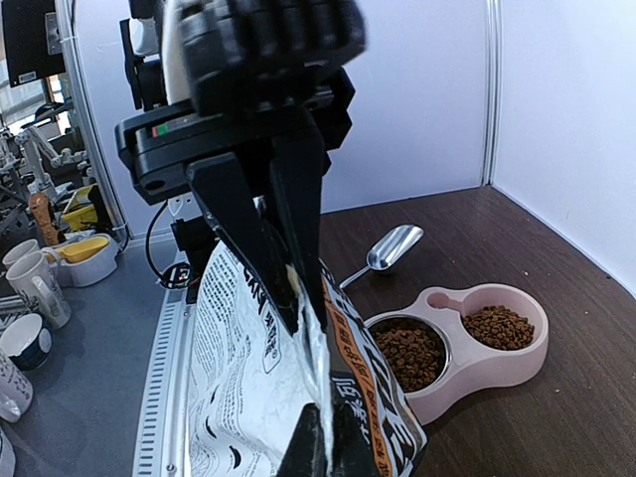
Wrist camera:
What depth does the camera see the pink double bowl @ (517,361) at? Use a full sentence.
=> In camera coordinates, the pink double bowl @ (517,361) has a depth of 0.348 meters.
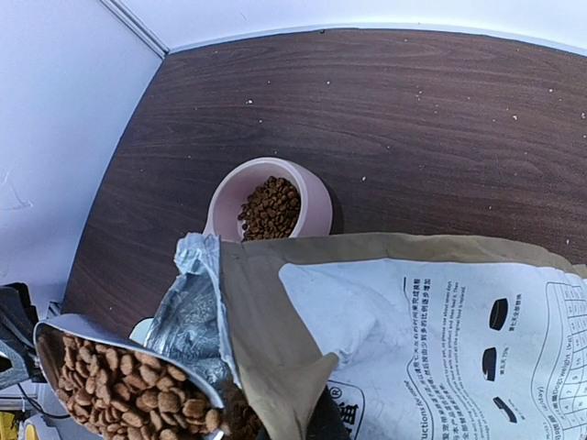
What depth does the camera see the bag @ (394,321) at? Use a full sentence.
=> In camera coordinates, the bag @ (394,321) has a depth of 0.130 meters.
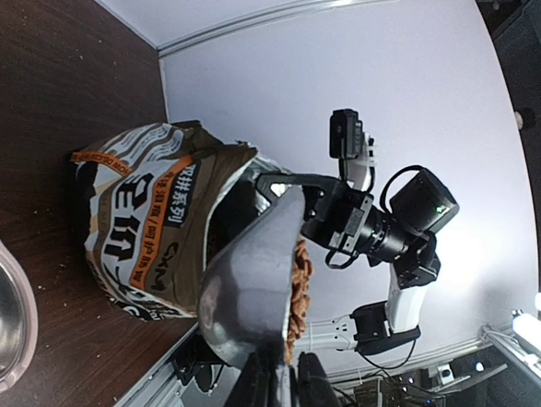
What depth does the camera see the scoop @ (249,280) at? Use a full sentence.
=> In camera coordinates, the scoop @ (249,280) has a depth of 0.098 meters.
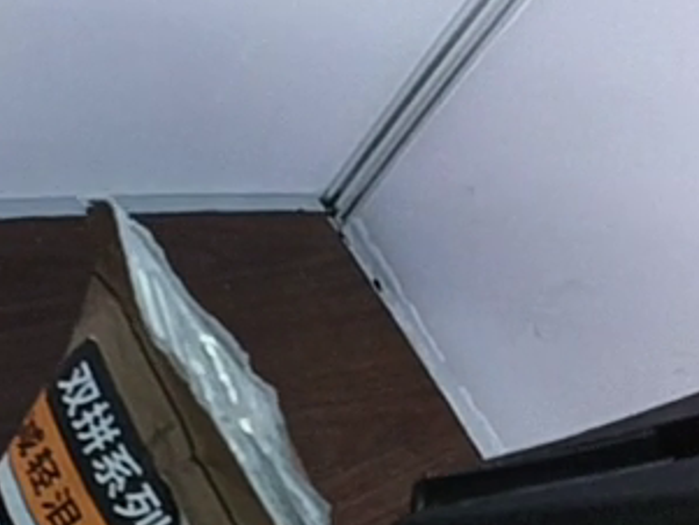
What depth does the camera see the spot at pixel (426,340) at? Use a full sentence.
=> In camera coordinates, the spot at pixel (426,340) has a depth of 0.751 meters.
